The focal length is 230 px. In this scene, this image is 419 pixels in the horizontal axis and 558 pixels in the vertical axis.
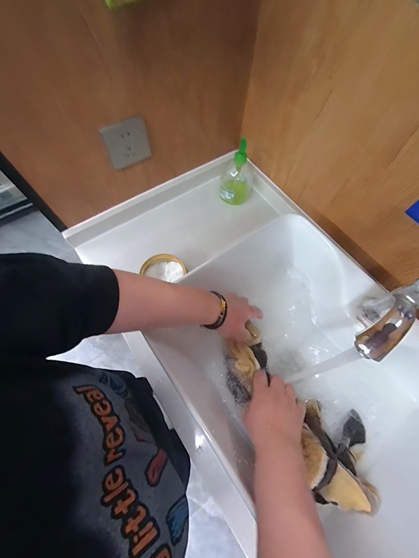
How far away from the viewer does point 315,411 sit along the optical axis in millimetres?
394

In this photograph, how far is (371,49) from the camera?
1.029 feet

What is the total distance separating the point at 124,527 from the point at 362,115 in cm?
58.7

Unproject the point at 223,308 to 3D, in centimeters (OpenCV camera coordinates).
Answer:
(2.0, 4.4, 33.4)

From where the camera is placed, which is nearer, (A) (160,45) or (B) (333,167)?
(A) (160,45)

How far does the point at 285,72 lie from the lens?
42.8 cm

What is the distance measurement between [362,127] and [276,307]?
1.135ft

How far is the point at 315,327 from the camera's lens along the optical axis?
437 mm

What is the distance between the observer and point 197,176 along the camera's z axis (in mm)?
616

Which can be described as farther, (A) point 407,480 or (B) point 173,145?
(B) point 173,145

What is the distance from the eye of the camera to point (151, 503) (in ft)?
0.644

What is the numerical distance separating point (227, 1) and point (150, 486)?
687mm

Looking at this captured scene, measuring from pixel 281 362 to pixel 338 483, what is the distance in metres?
0.178

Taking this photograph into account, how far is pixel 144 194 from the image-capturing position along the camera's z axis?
1.858 ft

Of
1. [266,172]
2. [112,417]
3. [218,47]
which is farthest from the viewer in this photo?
[266,172]

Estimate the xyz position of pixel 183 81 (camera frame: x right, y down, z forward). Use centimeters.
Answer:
(-4.9, -37.7, 43.1)

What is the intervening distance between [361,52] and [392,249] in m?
0.319

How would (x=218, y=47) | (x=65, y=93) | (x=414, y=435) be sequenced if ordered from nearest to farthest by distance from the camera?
1. (x=65, y=93)
2. (x=414, y=435)
3. (x=218, y=47)

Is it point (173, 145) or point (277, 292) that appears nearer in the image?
point (277, 292)

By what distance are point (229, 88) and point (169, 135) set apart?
0.167 metres

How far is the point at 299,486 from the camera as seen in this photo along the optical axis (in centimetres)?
24.8

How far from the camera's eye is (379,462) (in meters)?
0.361

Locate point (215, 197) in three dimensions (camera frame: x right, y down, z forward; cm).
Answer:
(1.7, -22.6, 62.6)
